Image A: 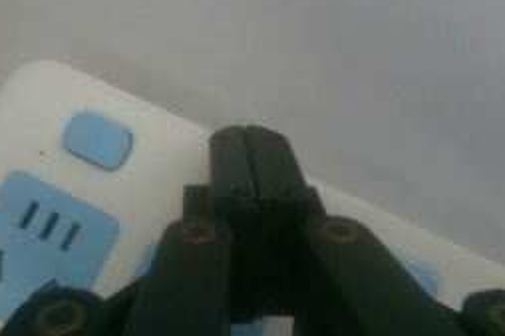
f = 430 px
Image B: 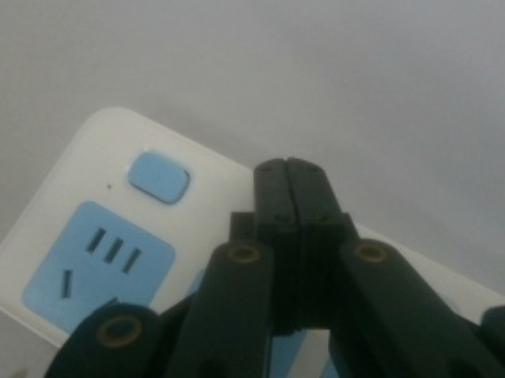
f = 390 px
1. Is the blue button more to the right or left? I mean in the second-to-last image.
left
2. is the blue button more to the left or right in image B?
left
